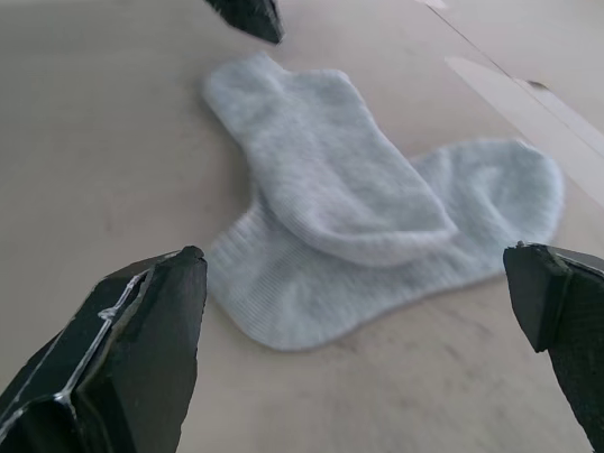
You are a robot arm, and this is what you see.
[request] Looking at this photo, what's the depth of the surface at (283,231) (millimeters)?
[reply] 196
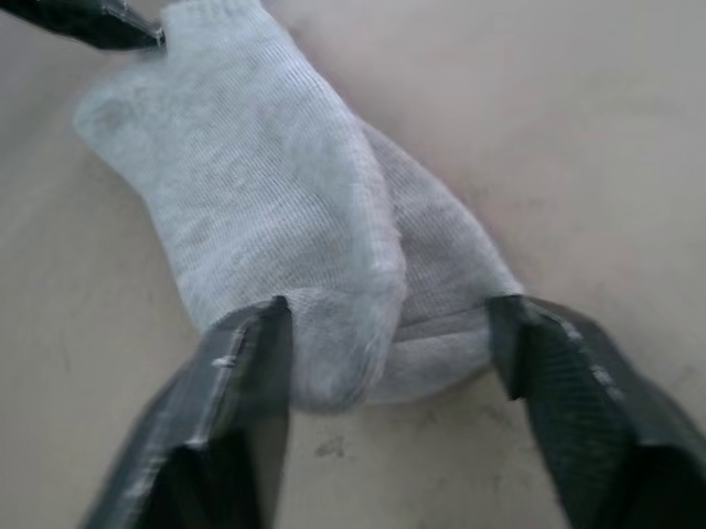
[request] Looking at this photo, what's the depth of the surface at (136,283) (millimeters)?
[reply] 166
